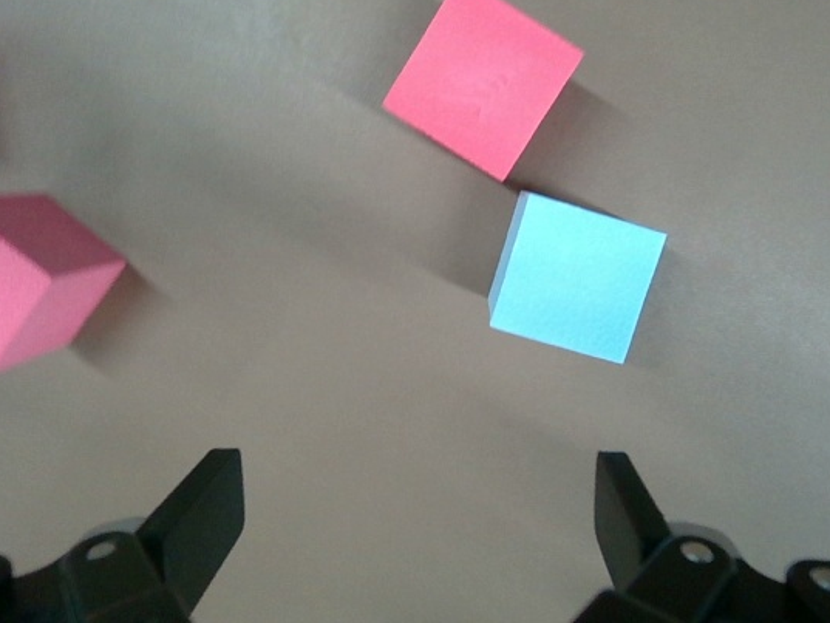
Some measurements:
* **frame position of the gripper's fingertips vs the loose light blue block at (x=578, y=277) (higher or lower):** Lower
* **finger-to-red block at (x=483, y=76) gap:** 16.0 centimetres
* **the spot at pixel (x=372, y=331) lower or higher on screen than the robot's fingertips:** Higher
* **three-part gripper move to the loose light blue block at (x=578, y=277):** Right by 6.2 centimetres, then up by 4.6 centimetres, then forward by 9.3 centimetres
